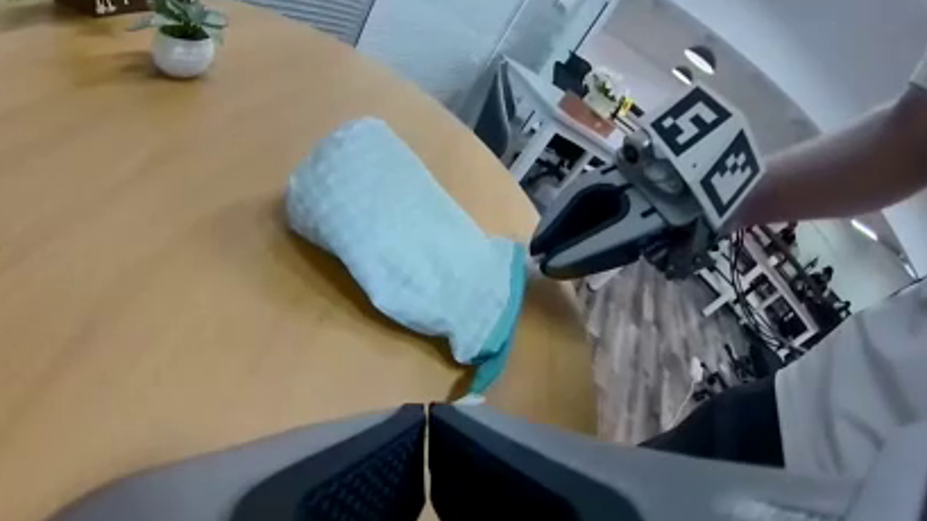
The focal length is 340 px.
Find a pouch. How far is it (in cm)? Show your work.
Location: (390, 241)
Edges: (313, 148), (514, 338)
Size in pixels = √((514 - 313)² + (338 - 148)²) = 277 px
Physical size ≈ 18.1 cm
Distance = focal length × physical size / size in pixels = 340 × 18.1 / 277 = 22.2 cm
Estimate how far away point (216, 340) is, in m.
0.15
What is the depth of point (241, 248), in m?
0.20
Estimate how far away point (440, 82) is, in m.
1.78
